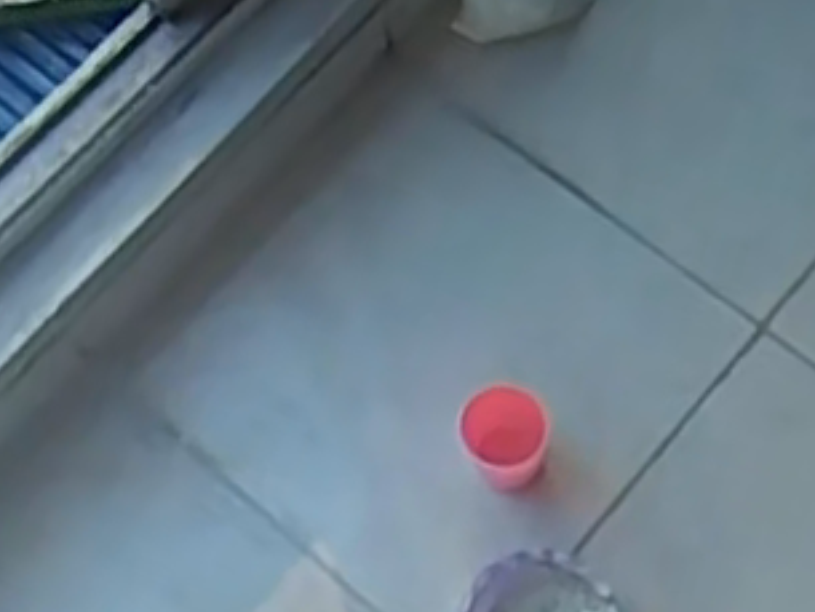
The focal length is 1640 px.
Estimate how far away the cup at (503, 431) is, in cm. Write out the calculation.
Edge pixels: (503, 382), (503, 492)
Real size ≈ 9.1 cm
Apparent size = 492 − 382 = 110 px
Depth = focal length × real size ÷ apparent size = 1640 × 9.1 ÷ 110 = 135.7 cm
